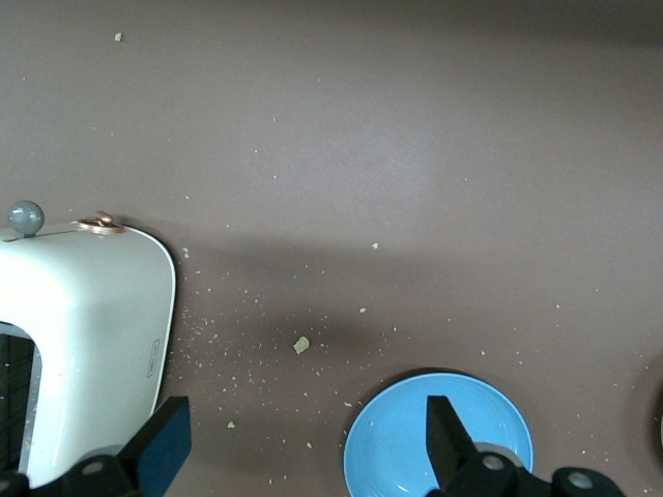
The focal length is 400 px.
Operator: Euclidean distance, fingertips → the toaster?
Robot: The toaster is 20.4 centimeters away.
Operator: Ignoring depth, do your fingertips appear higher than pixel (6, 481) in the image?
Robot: Yes.
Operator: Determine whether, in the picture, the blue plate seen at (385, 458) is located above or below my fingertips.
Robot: In the picture, the blue plate seen at (385, 458) is below the fingertips.
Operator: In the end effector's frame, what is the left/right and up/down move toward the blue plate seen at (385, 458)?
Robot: Shift it 6.6 centimeters right and 18.6 centimeters down.
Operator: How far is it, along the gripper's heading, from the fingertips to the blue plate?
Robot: Around 25.8 centimeters to go.
